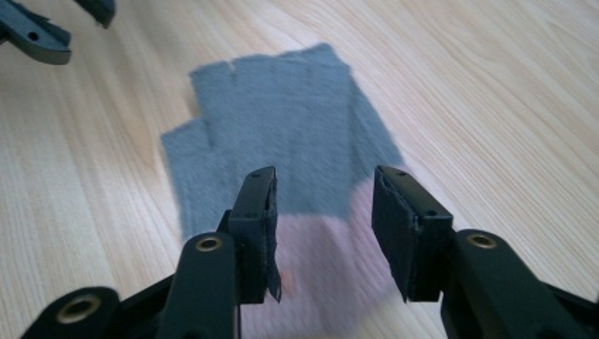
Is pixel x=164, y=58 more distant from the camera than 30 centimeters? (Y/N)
N
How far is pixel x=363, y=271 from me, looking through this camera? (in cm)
About 15.8 centimeters
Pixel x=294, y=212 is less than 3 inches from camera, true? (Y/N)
N
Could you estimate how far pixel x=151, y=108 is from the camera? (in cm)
About 19.4 centimeters
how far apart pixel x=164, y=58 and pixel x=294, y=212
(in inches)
About 5.6 inches
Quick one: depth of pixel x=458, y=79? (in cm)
About 20.7 centimeters
